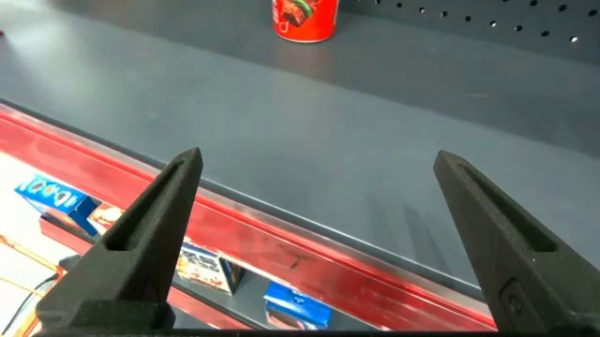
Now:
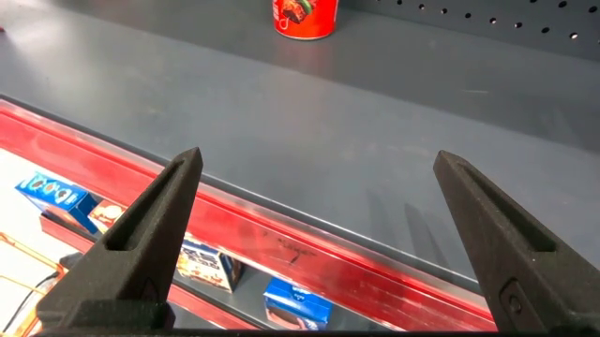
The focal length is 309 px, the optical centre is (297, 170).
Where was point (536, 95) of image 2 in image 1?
[537, 98]
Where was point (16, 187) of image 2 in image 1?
[15, 190]
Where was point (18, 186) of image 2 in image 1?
[17, 189]
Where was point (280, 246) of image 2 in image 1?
[280, 252]
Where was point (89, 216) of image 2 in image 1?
[88, 219]
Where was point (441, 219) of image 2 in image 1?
[441, 224]
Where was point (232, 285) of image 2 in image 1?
[232, 288]
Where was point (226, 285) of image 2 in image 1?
[226, 287]
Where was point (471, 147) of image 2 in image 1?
[471, 151]
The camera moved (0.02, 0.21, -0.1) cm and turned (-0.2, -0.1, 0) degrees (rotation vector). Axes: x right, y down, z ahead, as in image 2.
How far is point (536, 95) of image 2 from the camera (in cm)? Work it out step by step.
Match in image 1: (537, 98)
Lens distortion: small
Corrected for the turn = (537, 98) rotated by (0.2, 0.1, 0) degrees = (538, 97)
Disparity in x = 538 - 536 = 2 px, too small to triangulate
Estimated depth ~ 24.0 cm
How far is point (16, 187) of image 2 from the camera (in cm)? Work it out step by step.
Match in image 1: (15, 190)
Lens distortion: small
Corrected for the turn = (15, 190) rotated by (0.2, 0.1, 0) degrees = (16, 189)
Disparity in y = 189 - 187 = 2 px, too small to triangulate
Estimated depth ~ 50.6 cm
